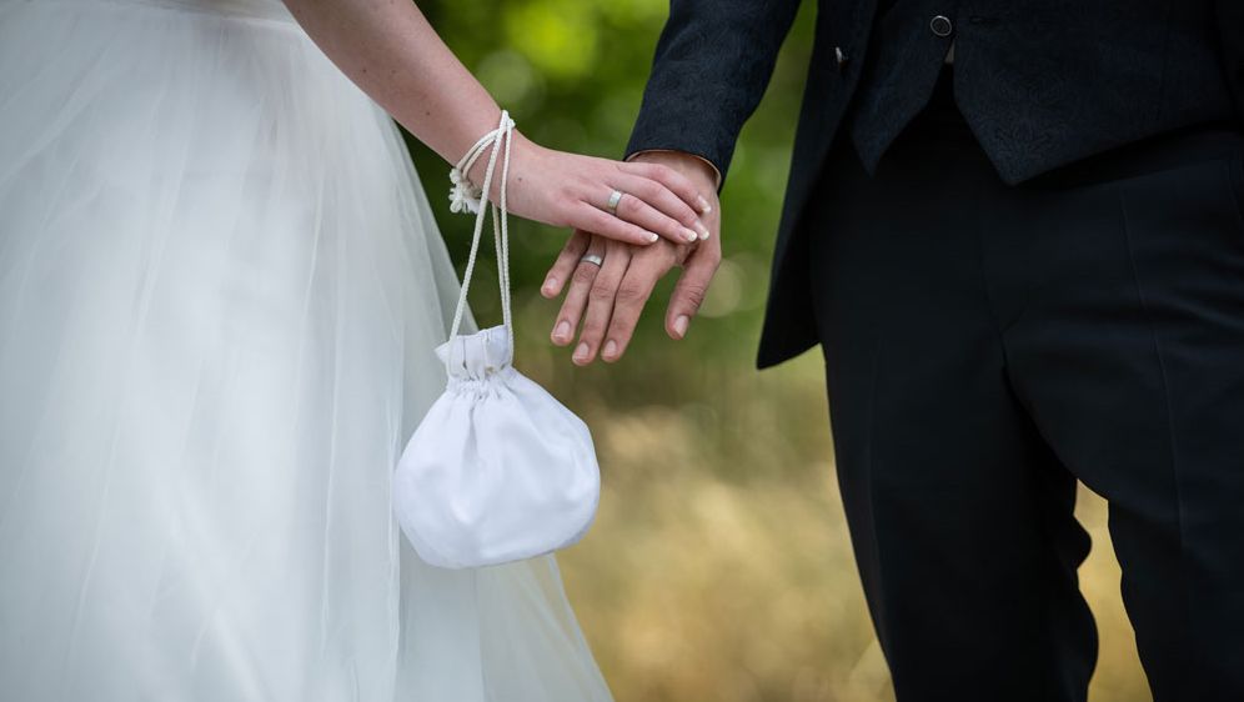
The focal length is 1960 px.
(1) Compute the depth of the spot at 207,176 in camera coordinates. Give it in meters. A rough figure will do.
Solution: I'd estimate 1.46 meters.
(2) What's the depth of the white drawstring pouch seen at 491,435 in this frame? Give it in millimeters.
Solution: 1440 millimeters.
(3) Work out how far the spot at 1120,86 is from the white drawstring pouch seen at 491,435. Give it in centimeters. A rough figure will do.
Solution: Approximately 53 centimeters.
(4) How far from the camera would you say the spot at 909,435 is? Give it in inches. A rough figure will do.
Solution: 62 inches or so.
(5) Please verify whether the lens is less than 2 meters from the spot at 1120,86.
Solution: Yep
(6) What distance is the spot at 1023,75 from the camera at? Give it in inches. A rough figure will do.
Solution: The spot at 1023,75 sits about 58 inches away.
